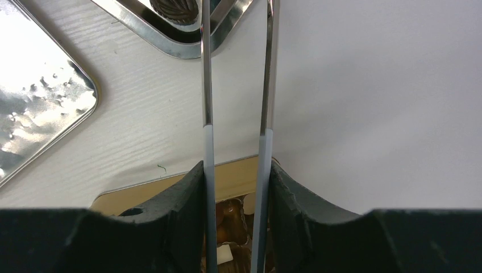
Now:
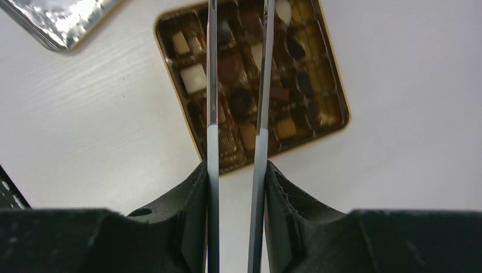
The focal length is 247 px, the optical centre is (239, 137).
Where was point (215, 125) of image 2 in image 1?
moved
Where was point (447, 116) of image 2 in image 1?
out of view
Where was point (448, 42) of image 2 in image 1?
[459, 203]
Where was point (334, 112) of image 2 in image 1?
out of view
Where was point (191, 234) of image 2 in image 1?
on the gripper
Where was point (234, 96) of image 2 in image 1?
out of view
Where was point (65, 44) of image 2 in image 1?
out of view
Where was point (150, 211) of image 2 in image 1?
on the gripper
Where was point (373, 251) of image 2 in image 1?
on the gripper
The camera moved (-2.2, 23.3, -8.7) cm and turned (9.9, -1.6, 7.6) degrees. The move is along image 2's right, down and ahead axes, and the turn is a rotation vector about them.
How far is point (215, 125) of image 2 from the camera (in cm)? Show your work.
Match in image 1: it moved, so can't triangulate
Depth by eye ≈ 12.0 cm
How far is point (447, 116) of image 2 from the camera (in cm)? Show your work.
Match in image 1: out of view, so can't triangulate
Depth by eye ≈ 37.3 cm
